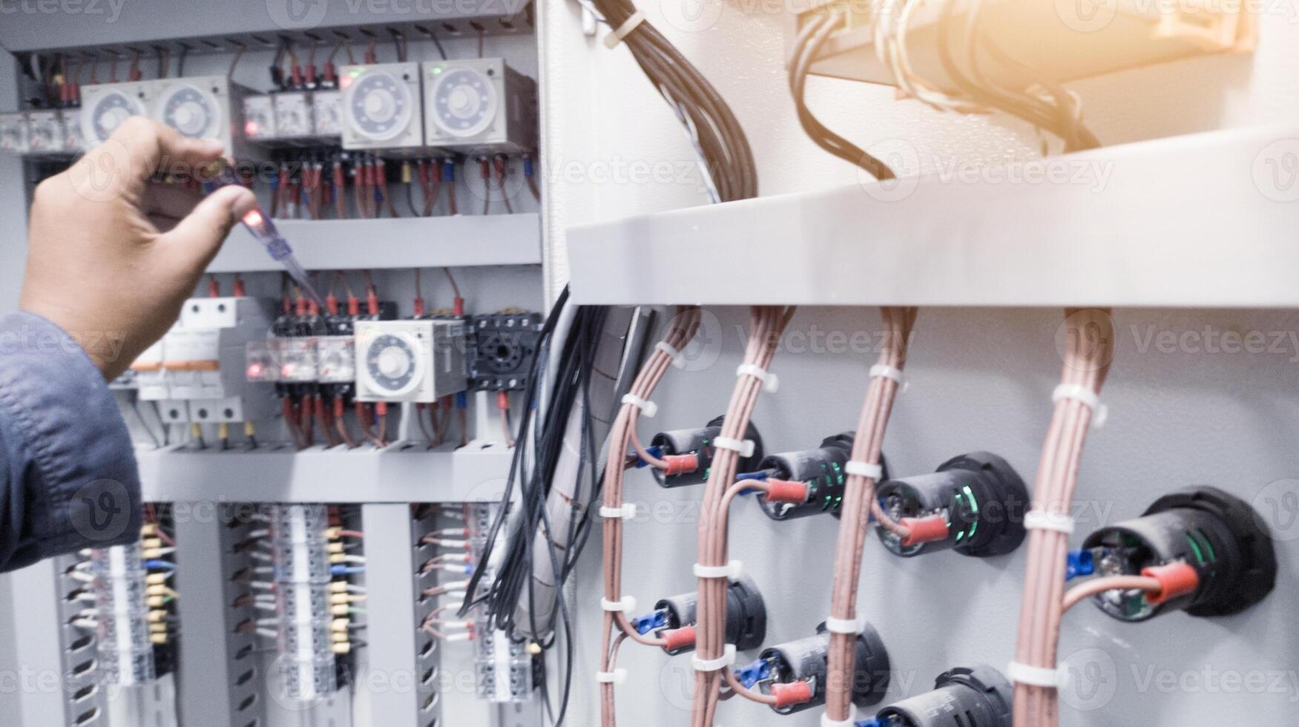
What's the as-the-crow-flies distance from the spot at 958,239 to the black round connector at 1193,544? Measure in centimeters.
around 10.3 cm

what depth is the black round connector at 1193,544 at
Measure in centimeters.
around 25.2 cm

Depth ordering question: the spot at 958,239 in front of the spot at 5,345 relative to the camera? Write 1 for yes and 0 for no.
1

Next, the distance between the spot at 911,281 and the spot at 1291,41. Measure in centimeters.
around 11.6 cm

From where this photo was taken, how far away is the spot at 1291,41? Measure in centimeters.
around 25.0 cm

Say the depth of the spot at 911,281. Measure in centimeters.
around 27.3 cm

